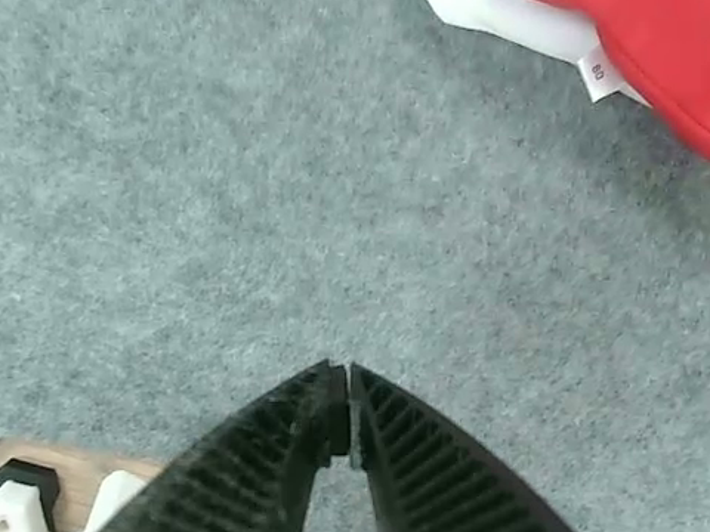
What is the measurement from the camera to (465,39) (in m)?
0.223

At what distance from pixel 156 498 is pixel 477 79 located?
17.6 cm

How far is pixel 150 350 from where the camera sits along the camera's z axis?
21.1 cm

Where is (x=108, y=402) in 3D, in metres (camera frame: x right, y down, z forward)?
(-0.076, 0.042, 0.210)

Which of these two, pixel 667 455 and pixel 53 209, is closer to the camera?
pixel 53 209

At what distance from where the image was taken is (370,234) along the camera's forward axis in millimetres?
223

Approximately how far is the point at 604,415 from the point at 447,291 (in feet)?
0.265

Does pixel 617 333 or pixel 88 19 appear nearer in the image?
pixel 88 19

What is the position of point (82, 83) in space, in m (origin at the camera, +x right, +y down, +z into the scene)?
(-0.078, -0.052, 0.201)

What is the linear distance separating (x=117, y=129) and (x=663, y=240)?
0.628 ft

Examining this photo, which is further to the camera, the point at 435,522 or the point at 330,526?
the point at 330,526

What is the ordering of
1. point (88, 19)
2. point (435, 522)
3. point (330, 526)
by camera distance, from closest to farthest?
point (435, 522), point (88, 19), point (330, 526)

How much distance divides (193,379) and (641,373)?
6.45 inches

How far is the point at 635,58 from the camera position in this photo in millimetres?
189

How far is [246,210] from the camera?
0.213 metres

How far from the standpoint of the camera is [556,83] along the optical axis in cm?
23.2

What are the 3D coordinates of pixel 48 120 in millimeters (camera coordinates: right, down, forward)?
(-88, -41, 200)

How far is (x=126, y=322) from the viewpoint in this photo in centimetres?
20.9

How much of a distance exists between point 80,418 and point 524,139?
0.170 metres

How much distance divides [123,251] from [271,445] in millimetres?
119

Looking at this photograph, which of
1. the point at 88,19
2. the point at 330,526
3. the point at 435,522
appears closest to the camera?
the point at 435,522

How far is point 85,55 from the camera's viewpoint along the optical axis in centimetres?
20.0

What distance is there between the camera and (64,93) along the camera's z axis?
0.200m
